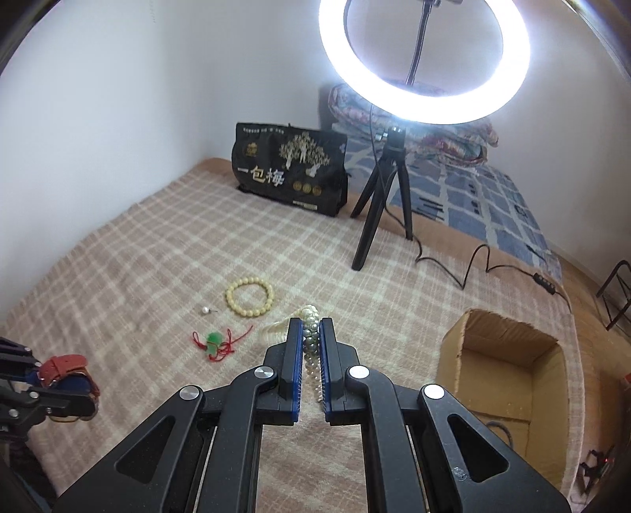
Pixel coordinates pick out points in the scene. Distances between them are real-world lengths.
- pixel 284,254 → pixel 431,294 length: 21 centimetres
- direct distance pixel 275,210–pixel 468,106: 35 centimetres
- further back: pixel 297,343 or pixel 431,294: pixel 431,294
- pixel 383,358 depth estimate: 23 centimetres
